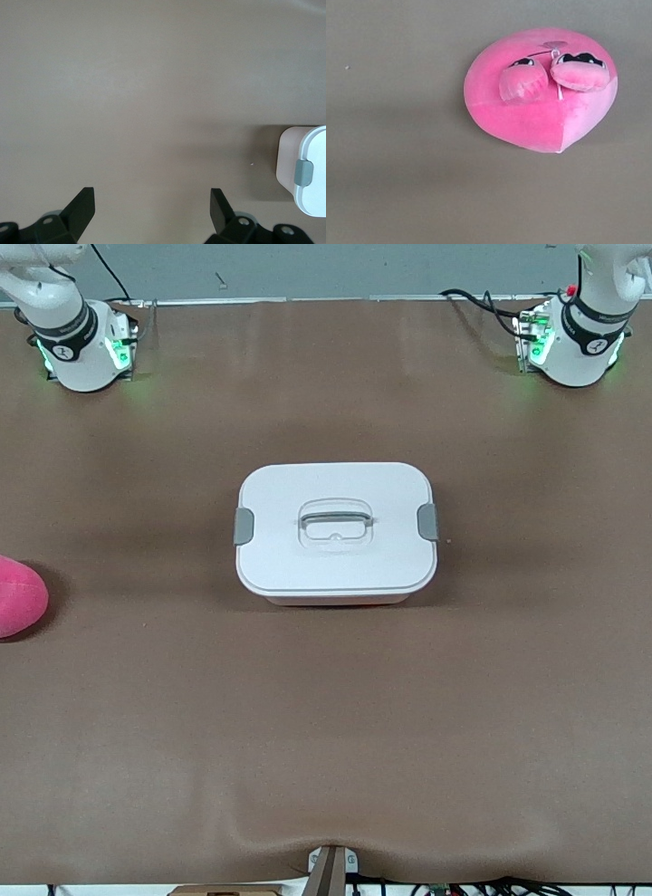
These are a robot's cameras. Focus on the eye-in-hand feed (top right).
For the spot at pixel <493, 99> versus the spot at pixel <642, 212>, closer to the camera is the spot at pixel <493, 99>.
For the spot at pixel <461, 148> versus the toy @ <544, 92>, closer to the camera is the toy @ <544, 92>.
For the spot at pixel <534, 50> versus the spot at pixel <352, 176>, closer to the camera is the spot at pixel <534, 50>.
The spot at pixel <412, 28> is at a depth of 579 mm.
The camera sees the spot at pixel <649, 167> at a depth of 603 mm.
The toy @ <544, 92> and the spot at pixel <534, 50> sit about 53 mm from each other.
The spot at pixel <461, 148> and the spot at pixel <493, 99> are 160 mm apart.
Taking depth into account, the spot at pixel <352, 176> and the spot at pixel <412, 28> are 240 mm apart.
